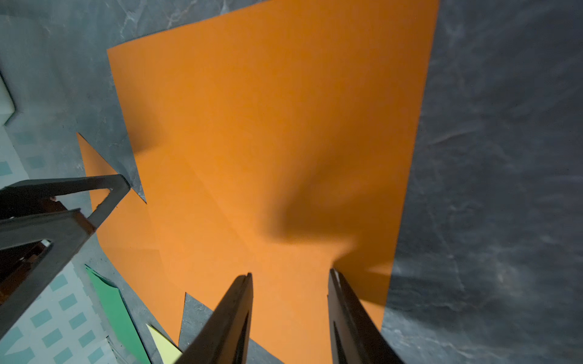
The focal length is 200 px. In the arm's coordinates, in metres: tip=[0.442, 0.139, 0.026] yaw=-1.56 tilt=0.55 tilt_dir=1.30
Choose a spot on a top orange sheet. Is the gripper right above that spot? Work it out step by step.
Top orange sheet: pixel (270, 99)
Spot straight below the gripper: (302, 271)
Gap right in the image ≈ -0.016 m
Gap up in the image ≈ 0.080 m
Image right, in the arm's axes = (cos(yaw), sin(yaw)) = (cos(-1.56), sin(-1.56)) = (0.011, -1.000)
Image up, in the arm's axes = (-sin(yaw), cos(yaw)) = (1.000, 0.011)
Move = gap right · image right + gap up · image up = -0.016 · (0.011, -1.000) + 0.080 · (1.000, 0.011) = (0.080, 0.017) m
Target = tip + move = (0.442, 0.139) + (0.080, 0.017) = (0.522, 0.156) m
Distance to move = √(0.080² + 0.017²) = 0.082 m
Lined up (within 0.02 m)? 0.082 ≥ 0.02, so no
